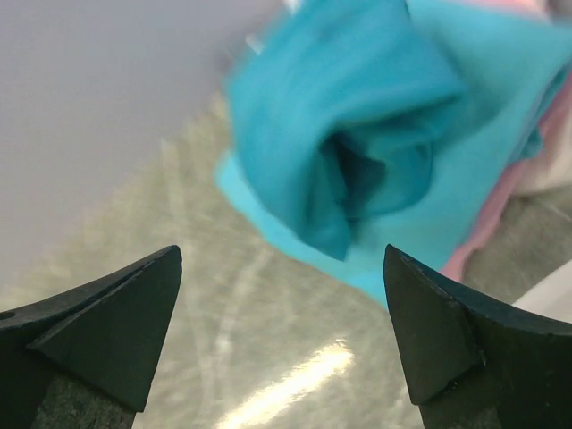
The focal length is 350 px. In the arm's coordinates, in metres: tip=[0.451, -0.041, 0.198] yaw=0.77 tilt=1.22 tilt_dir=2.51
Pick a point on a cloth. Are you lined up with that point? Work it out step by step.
Cloth: pixel (493, 134)
Going straight down, the gripper lands at: (368, 288)
Gap right in the image ≈ 0.096 m
Gap up in the image ≈ 0.076 m
Image right, in the arm's axes = (cos(yaw), sin(yaw)) = (cos(0.77), sin(0.77)) = (0.718, 0.696)
Image up, in the arm's axes = (-sin(yaw), cos(yaw)) = (-0.696, 0.718)
Move = gap right · image right + gap up · image up = 0.096 · (0.718, 0.696) + 0.076 · (-0.696, 0.718) = (0.016, 0.121) m
Goal = tip + move = (0.451, -0.041) + (0.016, 0.121) = (0.467, 0.080) m
Distance to move = √(0.016² + 0.121²) = 0.122 m
Lined up (within 0.02 m)? 0.122 ≥ 0.02, so no
